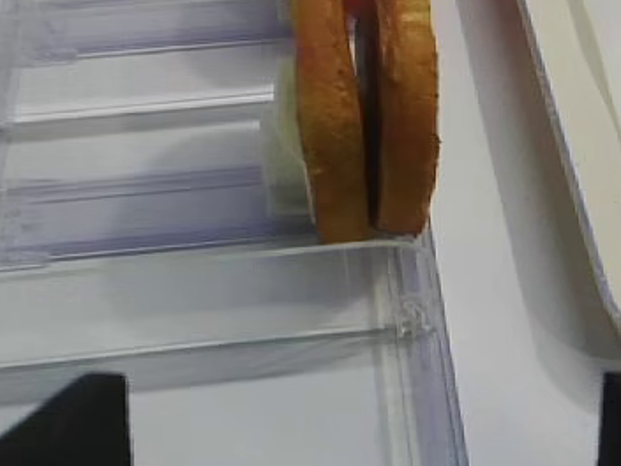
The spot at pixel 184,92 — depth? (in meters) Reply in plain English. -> Seen from the camera, the spot at pixel 184,92 lies at a depth of 0.390 meters.
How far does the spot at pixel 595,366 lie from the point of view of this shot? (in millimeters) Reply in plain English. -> The spot at pixel 595,366 appears at a camera distance of 299 millimeters.
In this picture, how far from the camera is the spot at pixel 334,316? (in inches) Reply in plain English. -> The spot at pixel 334,316 has a depth from the camera of 12.6 inches.
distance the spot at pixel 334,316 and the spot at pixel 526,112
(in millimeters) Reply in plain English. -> The distance of the spot at pixel 334,316 from the spot at pixel 526,112 is about 128 millimeters.
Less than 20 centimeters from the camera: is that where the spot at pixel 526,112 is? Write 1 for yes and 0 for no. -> 0
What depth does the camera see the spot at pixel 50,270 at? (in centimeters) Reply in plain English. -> The distance between the lens and the spot at pixel 50,270 is 34.2 centimeters.
